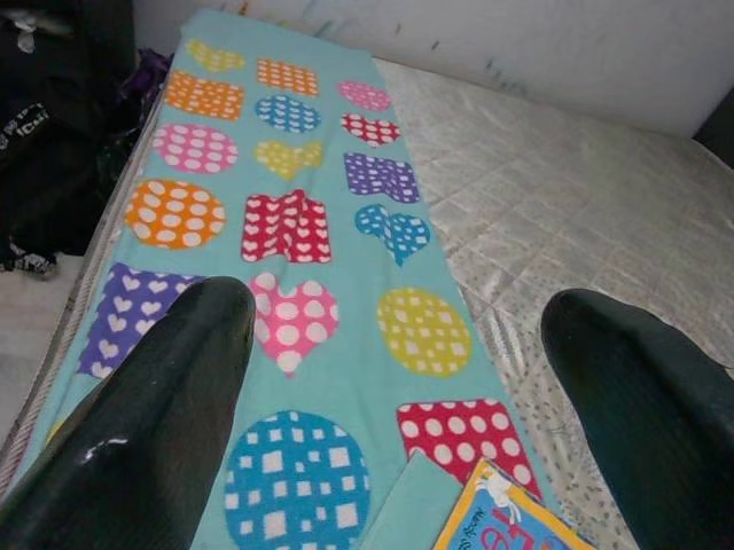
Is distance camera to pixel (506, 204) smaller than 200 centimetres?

Yes.

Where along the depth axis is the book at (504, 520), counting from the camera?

42.1 centimetres.

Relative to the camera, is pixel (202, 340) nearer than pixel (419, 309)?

Yes.

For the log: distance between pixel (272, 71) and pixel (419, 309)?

66.1 centimetres.

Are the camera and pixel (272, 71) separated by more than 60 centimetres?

Yes.

